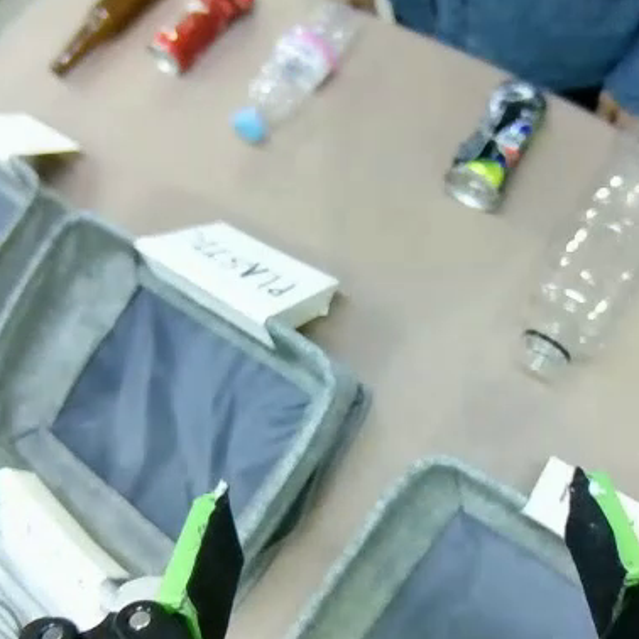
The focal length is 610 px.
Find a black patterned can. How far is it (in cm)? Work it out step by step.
Position in the image: (484, 164)
Edge pixels: (475, 132), (520, 155)
Span in pixels = sqrt((520 - 475)^2 + (155 - 132)^2) = 51 px
True span: about 4.4 cm
Distance from the camera = focal length * true span / span in pixels = 610 * 4.4 / 51 = 52.6 cm
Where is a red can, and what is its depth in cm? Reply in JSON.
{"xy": [225, 0], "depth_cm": 58.0}
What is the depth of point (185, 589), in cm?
10.5
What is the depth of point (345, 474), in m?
0.464
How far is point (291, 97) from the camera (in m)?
0.557
